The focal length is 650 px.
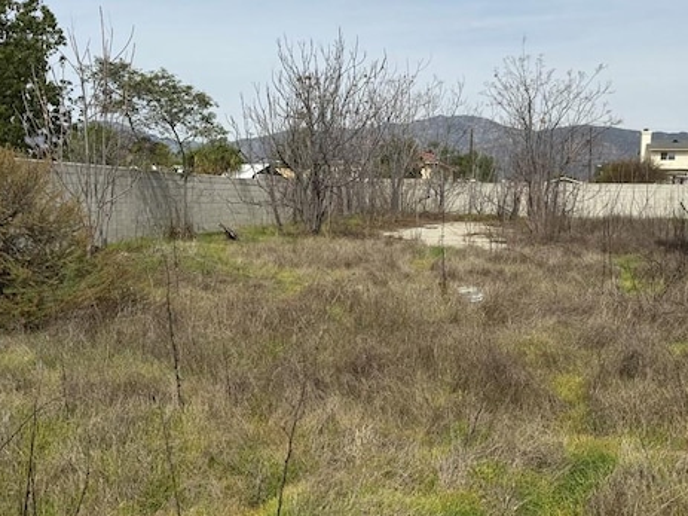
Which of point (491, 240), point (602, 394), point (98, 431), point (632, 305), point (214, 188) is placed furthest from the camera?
point (214, 188)

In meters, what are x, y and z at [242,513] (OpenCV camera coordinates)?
(-0.46, 1.16, 3.01)

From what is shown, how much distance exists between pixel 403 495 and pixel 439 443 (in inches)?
29.4

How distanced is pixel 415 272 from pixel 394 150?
16.2m

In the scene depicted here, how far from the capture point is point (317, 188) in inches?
732

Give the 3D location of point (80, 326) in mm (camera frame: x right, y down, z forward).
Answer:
(-2485, 643, 6212)

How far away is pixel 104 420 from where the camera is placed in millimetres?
3845

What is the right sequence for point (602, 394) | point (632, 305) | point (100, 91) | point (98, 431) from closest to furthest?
1. point (98, 431)
2. point (602, 394)
3. point (632, 305)
4. point (100, 91)

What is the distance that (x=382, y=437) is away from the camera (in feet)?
12.2

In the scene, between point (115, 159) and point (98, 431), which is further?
point (115, 159)

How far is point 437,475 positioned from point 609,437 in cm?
120

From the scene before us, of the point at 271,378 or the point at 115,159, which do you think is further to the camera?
the point at 115,159

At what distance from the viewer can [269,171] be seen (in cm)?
2035

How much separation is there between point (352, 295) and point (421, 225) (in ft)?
54.2

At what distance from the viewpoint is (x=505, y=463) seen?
3.39 m

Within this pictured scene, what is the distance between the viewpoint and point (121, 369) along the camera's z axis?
4951mm

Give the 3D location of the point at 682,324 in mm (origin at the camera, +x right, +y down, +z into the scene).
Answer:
(3343, 658, 6363)

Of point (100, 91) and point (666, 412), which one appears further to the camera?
point (100, 91)

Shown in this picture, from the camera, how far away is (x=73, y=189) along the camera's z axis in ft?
39.9

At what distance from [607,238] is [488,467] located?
1217cm

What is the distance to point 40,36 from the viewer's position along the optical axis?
94.3ft

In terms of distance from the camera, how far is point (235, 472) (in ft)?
11.2

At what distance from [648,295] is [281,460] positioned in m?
5.92
